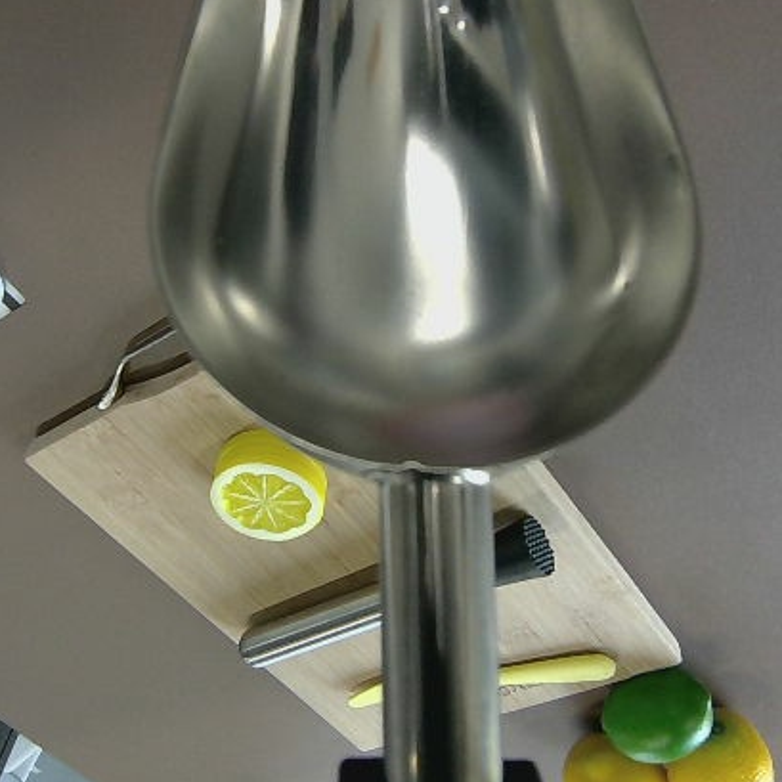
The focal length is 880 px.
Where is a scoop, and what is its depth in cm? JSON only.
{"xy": [425, 224], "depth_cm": 13.3}
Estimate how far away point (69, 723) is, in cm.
67.6
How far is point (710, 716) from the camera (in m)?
0.529
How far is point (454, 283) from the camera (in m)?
0.136
